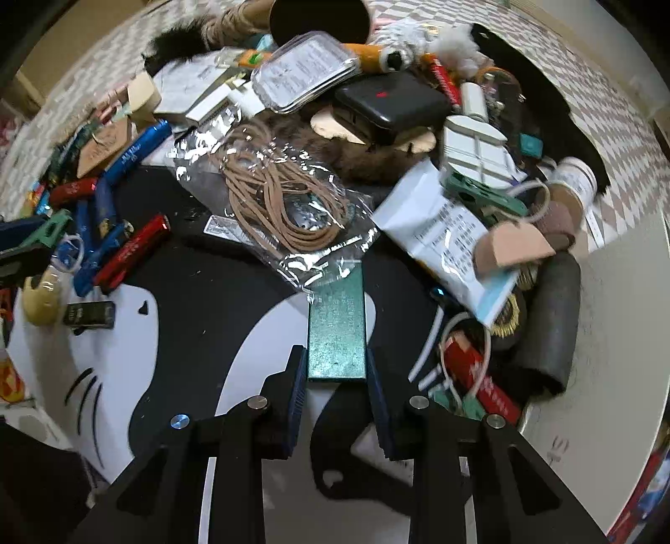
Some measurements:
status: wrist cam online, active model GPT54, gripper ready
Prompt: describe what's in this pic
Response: A black two-jaw gripper is at a green rectangular block, with a cluttered pile of small items around it, including pocket knives, a bag of brown cord and a white packet, on a black and white surface.

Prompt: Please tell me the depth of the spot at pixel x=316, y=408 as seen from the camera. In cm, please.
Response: 13.0 centimetres

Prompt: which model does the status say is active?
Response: GPT54

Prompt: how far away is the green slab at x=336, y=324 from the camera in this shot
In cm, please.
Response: 12.7 centimetres

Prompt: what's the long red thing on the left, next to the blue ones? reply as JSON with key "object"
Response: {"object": "pocket knife"}

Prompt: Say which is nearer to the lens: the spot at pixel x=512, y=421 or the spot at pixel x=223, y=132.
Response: The spot at pixel x=512, y=421

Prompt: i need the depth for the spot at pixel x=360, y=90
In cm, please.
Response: 13.4 centimetres

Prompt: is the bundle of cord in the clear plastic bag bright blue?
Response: no, it's brown

